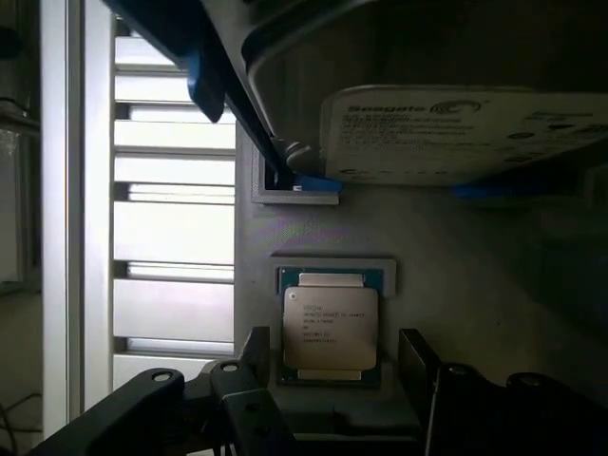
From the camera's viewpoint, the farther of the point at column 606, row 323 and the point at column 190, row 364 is the point at column 190, row 364.
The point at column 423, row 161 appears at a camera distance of eleven centimetres.
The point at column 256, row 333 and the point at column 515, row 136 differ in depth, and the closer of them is the point at column 515, row 136.
